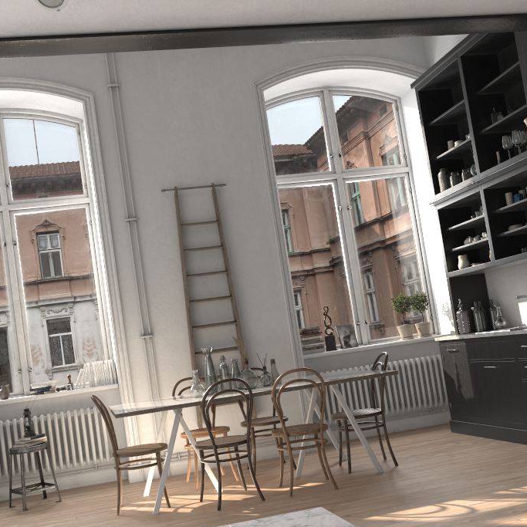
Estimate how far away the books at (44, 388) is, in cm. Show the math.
Opposite edges: (30, 389), (55, 387)
Physical size ≈ 24.7 cm
Size in the image = √((55 − 30)² + (389 − 387)²) = 25 px
Focal length ≈ 680 px
Depth = focal length × physical size / size in the image = 680 × 24.7 / 25 = 671.8 cm
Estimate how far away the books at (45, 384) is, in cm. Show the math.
Opposite edges: (30, 385), (57, 382)
Physical size ≈ 26.1 cm
Size in the image = √((57 − 30)² + (385 − 382)²) = 27 px
Depth = focal length × physical size / size in the image = 680 × 26.1 / 27 = 657.3 cm
